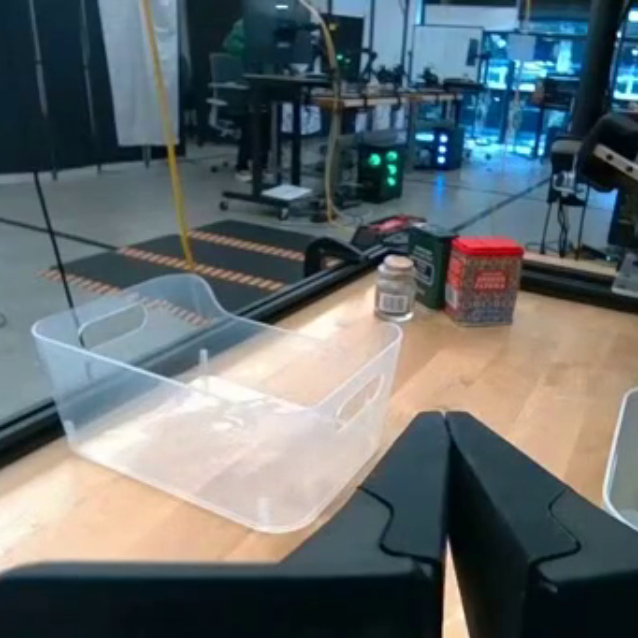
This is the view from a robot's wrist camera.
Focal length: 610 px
> How far should the jaws open to grab the red-lidded spice box?
2.8 inches
> Not the pixel distance, the real one: how far is the red-lidded spice box near column 487, row 255 from the small jar near column 397, row 272?
3.5 inches
> Tell me the distance between the camera and the small jar.
23.4 inches
